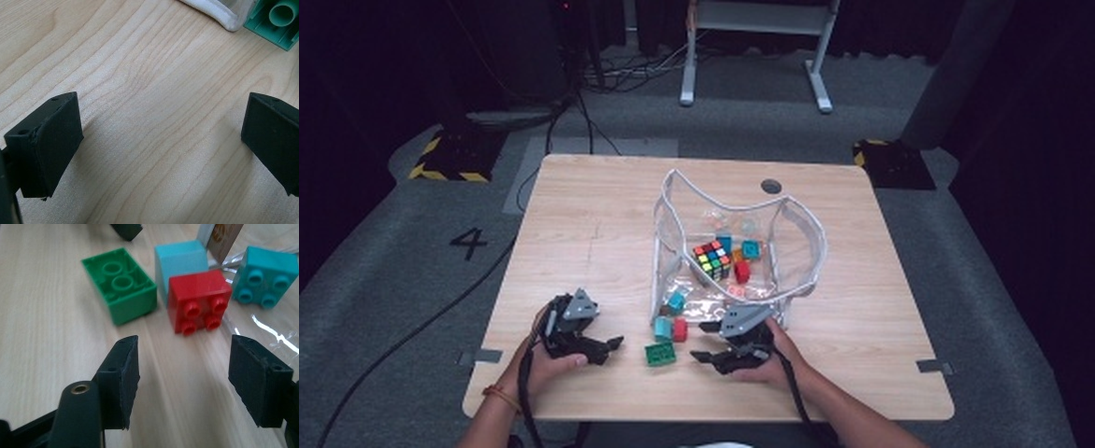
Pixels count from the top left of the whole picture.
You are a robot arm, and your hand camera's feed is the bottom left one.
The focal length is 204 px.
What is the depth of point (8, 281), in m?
0.16
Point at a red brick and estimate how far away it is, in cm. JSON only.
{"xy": [198, 300], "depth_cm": 10.9}
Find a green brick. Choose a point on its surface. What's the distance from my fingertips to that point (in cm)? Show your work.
Where the fingertips would meet: pixel (183, 347), depth ≈ 11.2 cm
Green brick: pixel (120, 285), depth ≈ 12.8 cm
Forward = object depth - fingertip depth = 12.8 - 11.2 = 1.6 cm
Right of the fingertips ≈ -3.8 cm
Down from the fingertips ≈ -3.9 cm
Distance = sqrt(forward^2 + right^2 + down^2) = sqrt(1.6^2 + (-3.8)^2 + (-3.9)^2) = 5.7 cm
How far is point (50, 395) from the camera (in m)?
0.11
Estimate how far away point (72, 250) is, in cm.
18.1
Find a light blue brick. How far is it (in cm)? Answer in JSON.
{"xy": [181, 259], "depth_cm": 12.6}
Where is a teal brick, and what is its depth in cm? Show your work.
Position in the image: (264, 275)
Opposite edges: (260, 305), (272, 250)
Apparent size = sqrt((272 - 260)^2 + (305 - 250)^2) = 56 px
True size ≈ 3.6 cm
Distance = focal length * true size / apparent size = 204 * 3.6 / 56 = 13.1 cm
